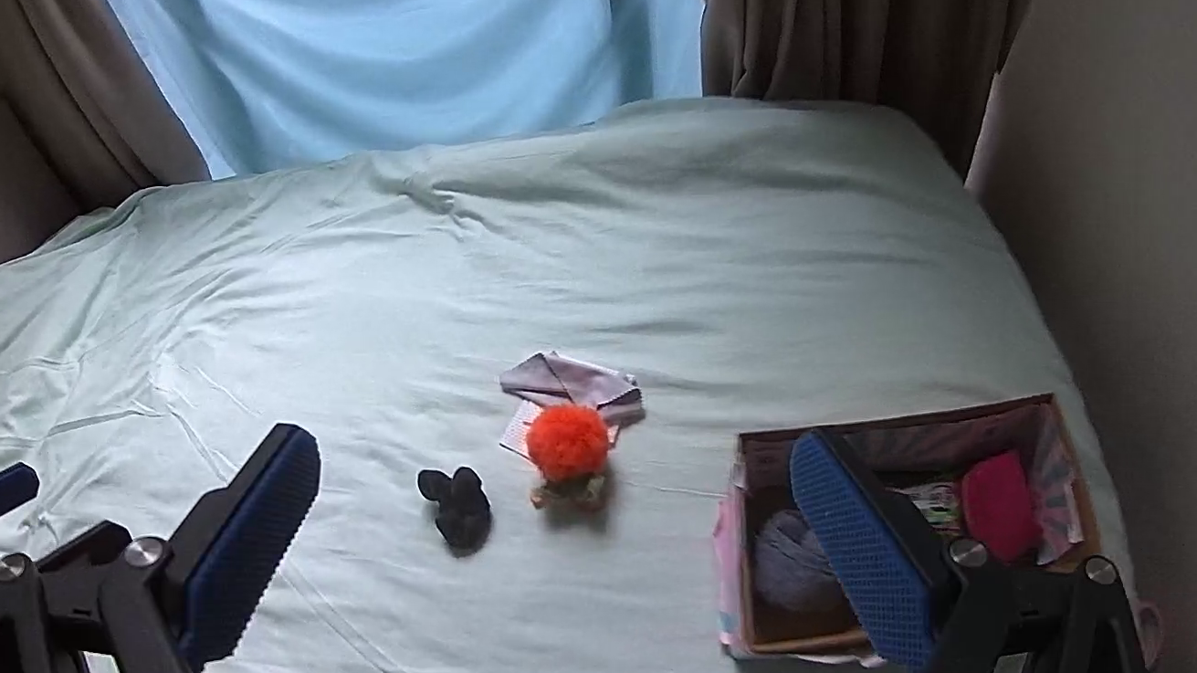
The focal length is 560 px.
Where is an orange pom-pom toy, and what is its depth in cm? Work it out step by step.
Position in the image: (567, 441)
Edges: (527, 449), (608, 433)
Apparent size = √((608 − 527)² + (449 − 433)²) = 83 px
Actual size ≈ 6.8 cm
Distance = focal length × actual size / apparent size = 560 × 6.8 / 83 = 45.9 cm
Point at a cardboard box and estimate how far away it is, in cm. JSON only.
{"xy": [942, 441], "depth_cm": 35.7}
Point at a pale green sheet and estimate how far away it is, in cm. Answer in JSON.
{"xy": [770, 264], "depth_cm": 58.9}
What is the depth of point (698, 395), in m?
0.507
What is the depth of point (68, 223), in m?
0.966
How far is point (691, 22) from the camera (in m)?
0.912
